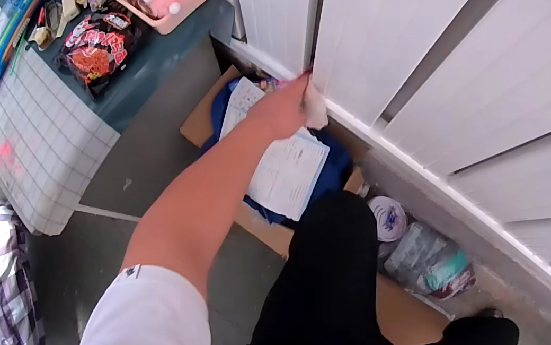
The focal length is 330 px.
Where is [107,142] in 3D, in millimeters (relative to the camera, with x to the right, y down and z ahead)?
(-285, -49, 488)

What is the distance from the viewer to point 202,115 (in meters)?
0.822

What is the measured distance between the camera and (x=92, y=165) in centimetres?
48.3

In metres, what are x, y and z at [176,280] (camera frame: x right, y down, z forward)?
(-0.088, 0.087, 0.256)

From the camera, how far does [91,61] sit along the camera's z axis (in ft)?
1.391

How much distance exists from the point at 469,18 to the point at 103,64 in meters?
0.484

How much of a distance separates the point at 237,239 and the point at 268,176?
29.4 centimetres

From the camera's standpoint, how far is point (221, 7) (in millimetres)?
511

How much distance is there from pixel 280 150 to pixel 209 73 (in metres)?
0.266

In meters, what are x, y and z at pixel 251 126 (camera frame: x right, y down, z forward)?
(-0.035, -0.065, 0.464)

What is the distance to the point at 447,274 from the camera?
90.5cm

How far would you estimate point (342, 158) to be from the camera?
0.876 m

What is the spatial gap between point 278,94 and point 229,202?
227 millimetres

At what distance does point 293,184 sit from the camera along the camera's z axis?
779 millimetres

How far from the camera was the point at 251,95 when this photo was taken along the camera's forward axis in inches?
32.48

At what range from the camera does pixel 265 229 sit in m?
0.955
